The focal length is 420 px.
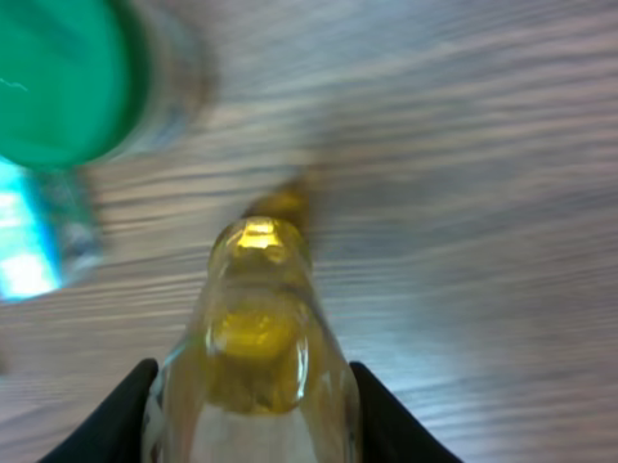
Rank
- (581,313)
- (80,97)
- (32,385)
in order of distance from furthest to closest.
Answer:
1. (32,385)
2. (581,313)
3. (80,97)

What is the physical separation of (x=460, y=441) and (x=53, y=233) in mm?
236

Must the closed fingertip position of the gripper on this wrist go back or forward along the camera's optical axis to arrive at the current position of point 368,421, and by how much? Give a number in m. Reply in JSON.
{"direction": "back", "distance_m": 0.019}

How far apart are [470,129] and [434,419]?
6.03 inches

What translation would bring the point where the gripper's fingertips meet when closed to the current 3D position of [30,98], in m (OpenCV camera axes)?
(-0.074, -0.075, 0.023)

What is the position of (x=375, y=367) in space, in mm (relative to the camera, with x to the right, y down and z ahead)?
(35, 72, 228)

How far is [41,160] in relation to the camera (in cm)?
12.3

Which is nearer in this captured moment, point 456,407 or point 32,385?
point 456,407

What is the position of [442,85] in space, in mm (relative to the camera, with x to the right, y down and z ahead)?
(57, -63, 185)

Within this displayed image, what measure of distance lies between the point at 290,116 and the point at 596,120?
12.8 centimetres

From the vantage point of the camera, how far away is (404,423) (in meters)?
0.068

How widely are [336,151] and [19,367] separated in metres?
0.246

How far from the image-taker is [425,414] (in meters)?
0.233

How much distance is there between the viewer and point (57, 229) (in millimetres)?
185

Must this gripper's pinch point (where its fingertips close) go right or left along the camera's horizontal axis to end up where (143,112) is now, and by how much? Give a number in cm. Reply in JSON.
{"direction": "left", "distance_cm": 4.4}

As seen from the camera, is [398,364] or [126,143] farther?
[398,364]

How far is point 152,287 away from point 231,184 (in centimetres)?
7.7

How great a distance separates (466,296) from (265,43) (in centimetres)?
15.3

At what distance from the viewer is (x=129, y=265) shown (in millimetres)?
225

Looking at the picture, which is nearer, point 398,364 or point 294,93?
point 294,93

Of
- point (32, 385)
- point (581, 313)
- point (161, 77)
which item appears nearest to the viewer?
point (161, 77)

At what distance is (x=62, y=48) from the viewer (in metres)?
0.113

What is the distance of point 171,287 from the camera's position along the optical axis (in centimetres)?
22.6

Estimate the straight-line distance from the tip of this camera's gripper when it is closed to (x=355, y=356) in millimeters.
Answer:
141

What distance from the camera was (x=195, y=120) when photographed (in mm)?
193

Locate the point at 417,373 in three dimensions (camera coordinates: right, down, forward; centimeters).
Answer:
(5.6, 7.5, 22.6)

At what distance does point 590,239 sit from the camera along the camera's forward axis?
19.8 cm
